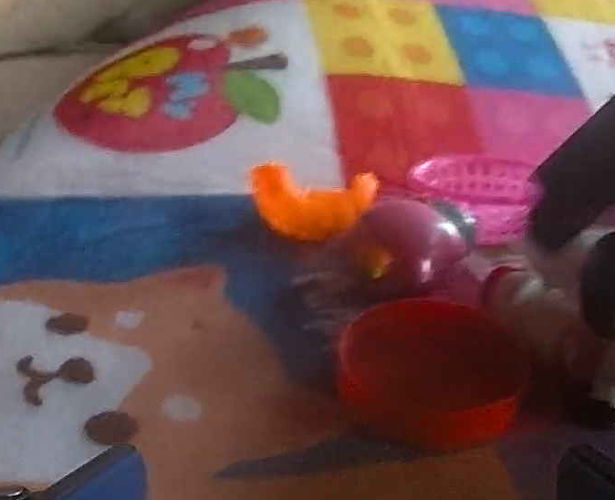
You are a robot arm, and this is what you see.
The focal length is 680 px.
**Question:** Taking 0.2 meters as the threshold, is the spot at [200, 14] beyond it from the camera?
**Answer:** yes

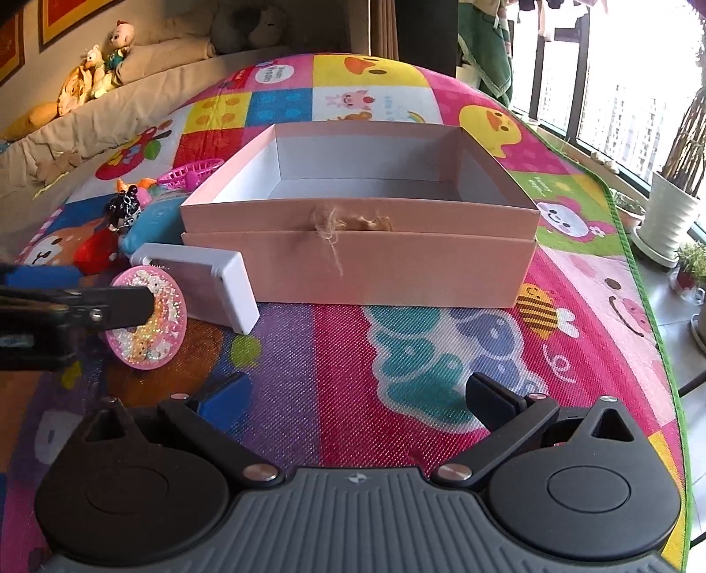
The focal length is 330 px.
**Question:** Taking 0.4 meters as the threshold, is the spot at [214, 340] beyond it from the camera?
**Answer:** no

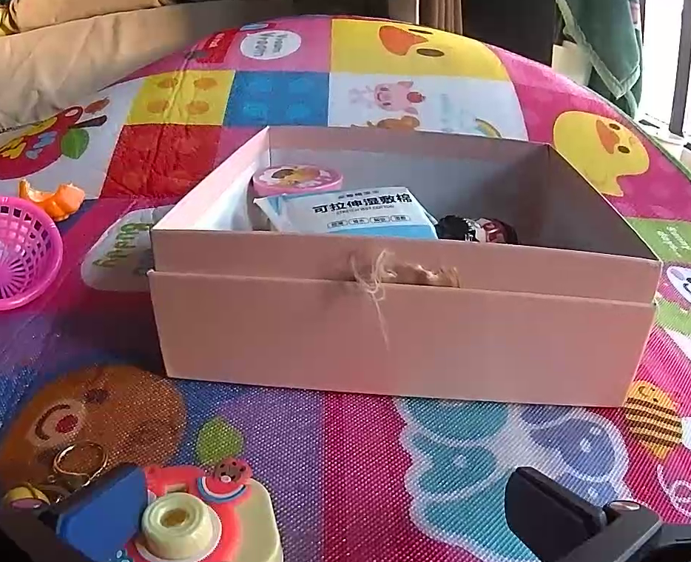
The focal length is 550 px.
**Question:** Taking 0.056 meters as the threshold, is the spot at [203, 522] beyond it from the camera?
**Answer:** yes

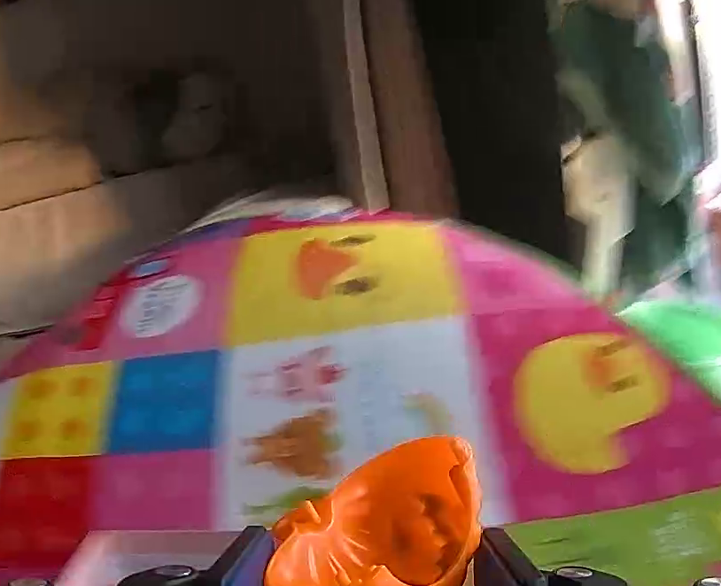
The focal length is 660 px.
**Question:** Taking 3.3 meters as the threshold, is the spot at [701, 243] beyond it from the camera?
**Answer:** no

